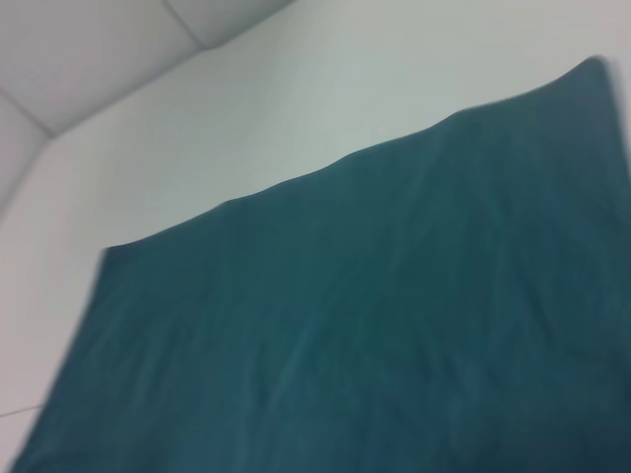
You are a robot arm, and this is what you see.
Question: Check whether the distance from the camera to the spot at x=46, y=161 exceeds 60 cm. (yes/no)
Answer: Yes.

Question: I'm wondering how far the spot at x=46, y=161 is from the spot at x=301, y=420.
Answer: Measured point to point, the spot at x=301, y=420 and the spot at x=46, y=161 are 89.4 cm apart.

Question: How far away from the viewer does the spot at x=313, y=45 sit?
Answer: The camera sees the spot at x=313, y=45 at a depth of 73.9 cm.

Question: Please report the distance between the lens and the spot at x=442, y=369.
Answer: From the viewpoint of this photo, the spot at x=442, y=369 is 34.3 cm away.

